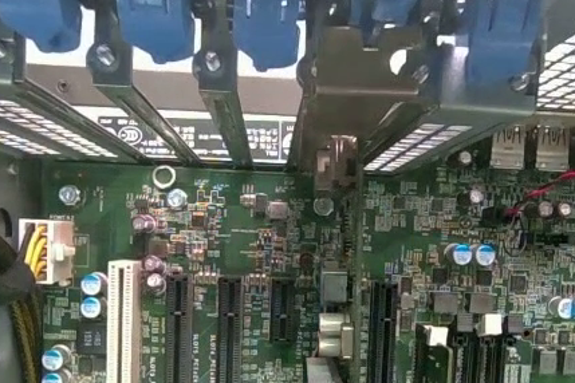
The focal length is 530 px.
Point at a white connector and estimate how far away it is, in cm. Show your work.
Pixel: (58, 261)
Edges: (46, 220), (46, 284)
Span in pixels = 284 - 220 = 64 px
Actual span: about 2.3 cm
Distance from the camera = focal length * actual span / span in pixels = 530 * 2.3 / 64 = 19.0 cm
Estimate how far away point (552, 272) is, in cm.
22.1
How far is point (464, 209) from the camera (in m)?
0.22
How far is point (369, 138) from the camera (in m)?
0.15
